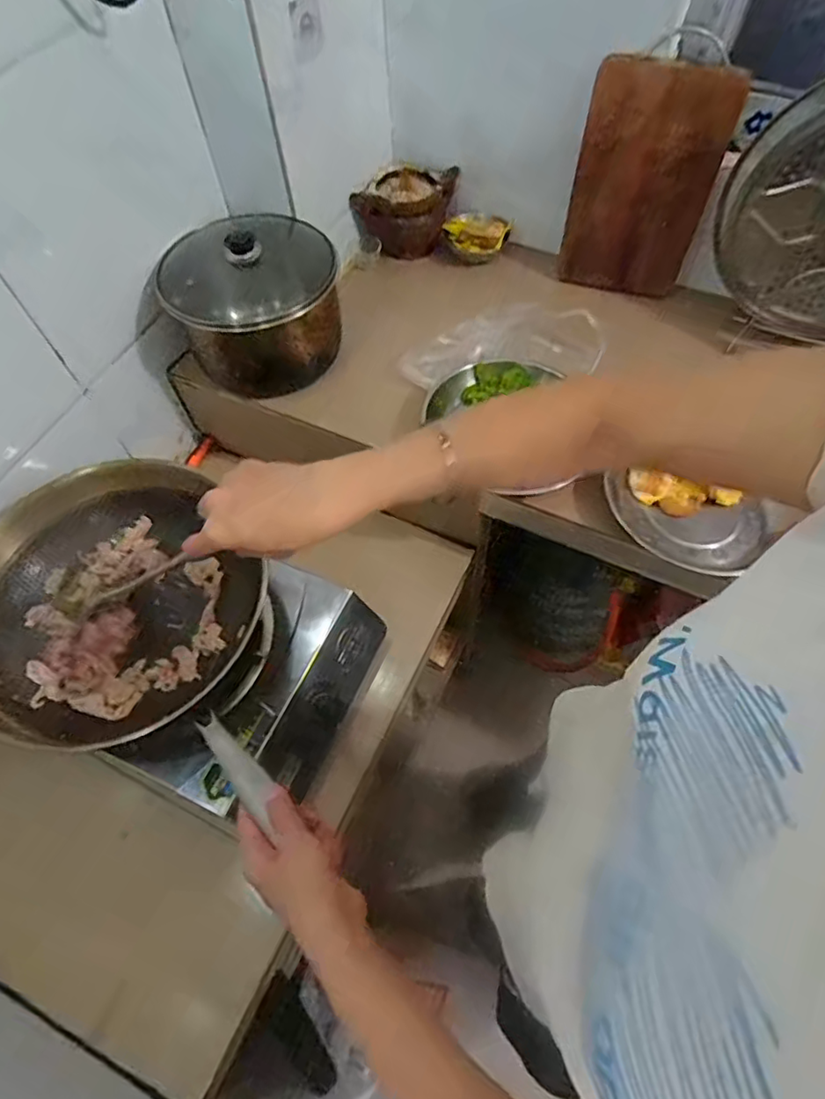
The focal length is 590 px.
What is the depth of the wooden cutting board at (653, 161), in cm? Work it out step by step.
Opposite edges: (678, 60), (625, 295)
True span ≈ 34.0 cm
Apparent span = √((678 - 625)² + (295 - 60)²) = 241 px
Distance from the camera = focal length × true span / apparent span = 590 × 34.0 / 241 = 83.2 cm
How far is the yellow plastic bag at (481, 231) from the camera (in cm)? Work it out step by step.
Opposite edges: (442, 228), (509, 236)
True span ≈ 10.8 cm
Apparent span = √((509 - 442)² + (236 - 228)²) = 67 px
Distance from the camera = focal length × true span / apparent span = 590 × 10.8 / 67 = 95.1 cm
